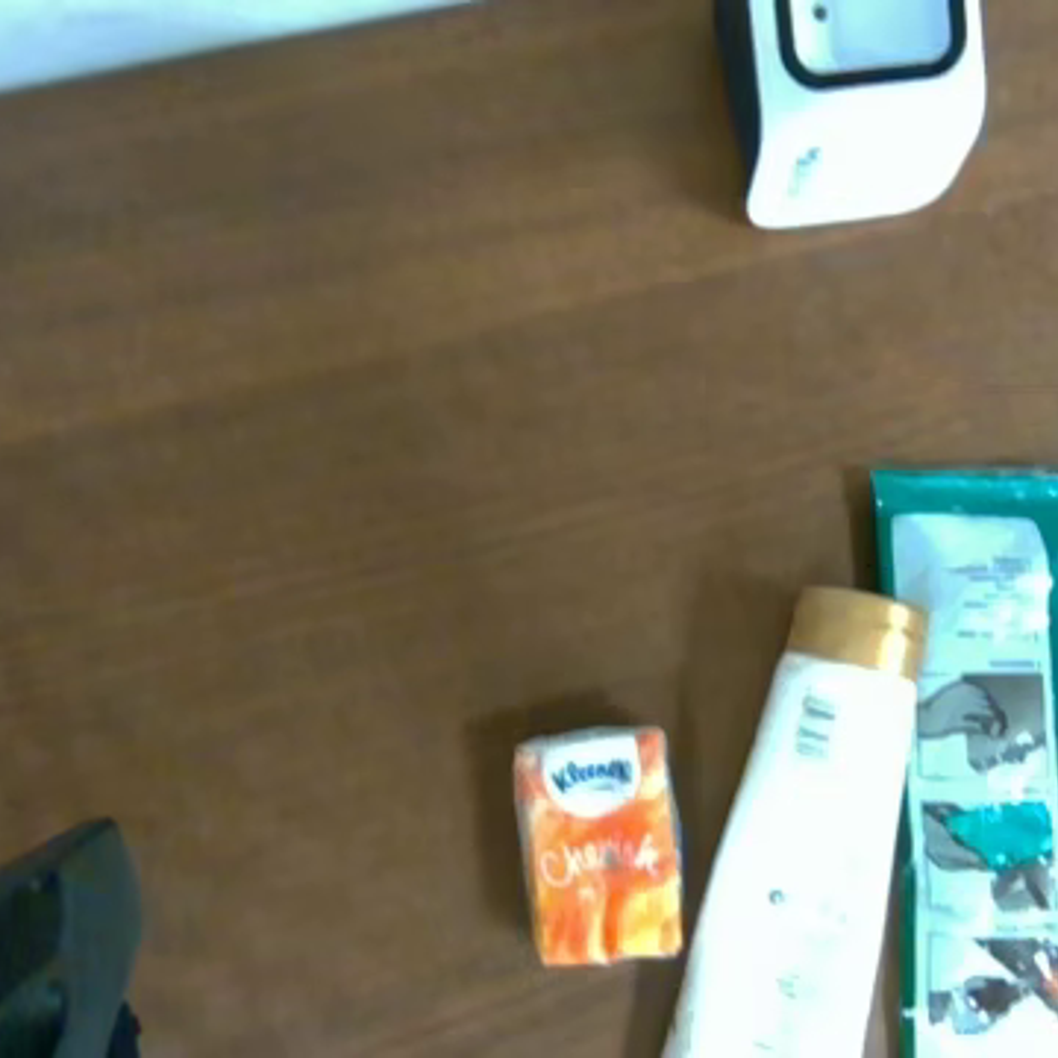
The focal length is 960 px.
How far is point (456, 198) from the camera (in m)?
0.40
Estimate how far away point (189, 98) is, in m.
0.40
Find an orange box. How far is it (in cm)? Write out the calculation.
Position in the image: (595, 797)
Endpoints: (585, 733), (617, 960)
Apparent size = √((617 - 585)² + (960 - 733)²) = 229 px
Physical size ≈ 7.8 cm
Depth = focal length × physical size / apparent size = 960 × 7.8 / 229 = 32.7 cm
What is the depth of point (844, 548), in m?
0.39
